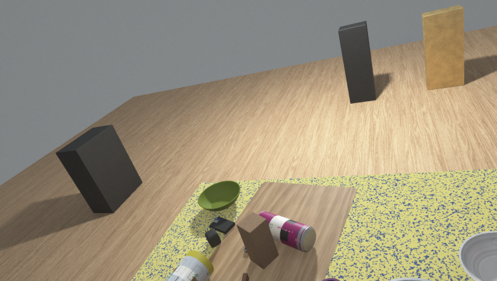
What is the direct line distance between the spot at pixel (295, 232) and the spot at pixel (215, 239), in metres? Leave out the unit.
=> 0.203
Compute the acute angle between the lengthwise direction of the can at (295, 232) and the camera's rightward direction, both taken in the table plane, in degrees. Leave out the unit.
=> 42
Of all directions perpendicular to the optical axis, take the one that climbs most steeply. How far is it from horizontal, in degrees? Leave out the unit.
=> 65
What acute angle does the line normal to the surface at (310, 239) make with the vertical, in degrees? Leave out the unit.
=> 90
